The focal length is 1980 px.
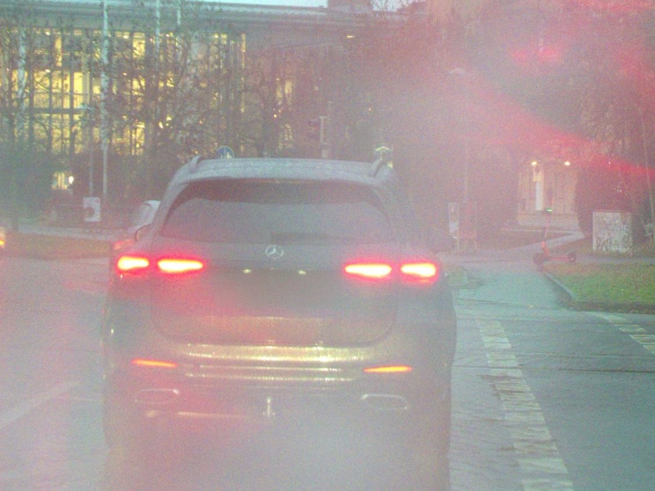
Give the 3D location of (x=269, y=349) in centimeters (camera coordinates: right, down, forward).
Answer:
(-28, 50, 961)

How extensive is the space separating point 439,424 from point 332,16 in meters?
2.03

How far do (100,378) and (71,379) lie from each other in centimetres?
14

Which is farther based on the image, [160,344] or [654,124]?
[654,124]

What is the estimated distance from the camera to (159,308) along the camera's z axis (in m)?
9.62

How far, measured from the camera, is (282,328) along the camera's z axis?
9.61 meters

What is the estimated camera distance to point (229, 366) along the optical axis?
9.62 meters

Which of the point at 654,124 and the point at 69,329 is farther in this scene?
the point at 654,124

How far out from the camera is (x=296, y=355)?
9.60 meters

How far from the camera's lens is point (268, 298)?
9549 millimetres

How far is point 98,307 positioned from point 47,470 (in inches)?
32.0

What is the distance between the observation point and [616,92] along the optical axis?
5335cm

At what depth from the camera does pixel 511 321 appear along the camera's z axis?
376 inches

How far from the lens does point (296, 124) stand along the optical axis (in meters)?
9.60

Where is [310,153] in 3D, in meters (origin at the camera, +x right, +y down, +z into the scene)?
(-0.08, -0.45, 9.59)

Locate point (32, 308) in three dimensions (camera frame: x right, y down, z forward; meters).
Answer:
(-1.43, 0.30, 9.61)

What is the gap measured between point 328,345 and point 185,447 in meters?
0.84

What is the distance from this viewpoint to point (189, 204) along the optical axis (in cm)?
963

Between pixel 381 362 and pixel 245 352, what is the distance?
0.66 metres

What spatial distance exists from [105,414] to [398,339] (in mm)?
1458

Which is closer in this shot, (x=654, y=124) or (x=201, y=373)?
(x=201, y=373)
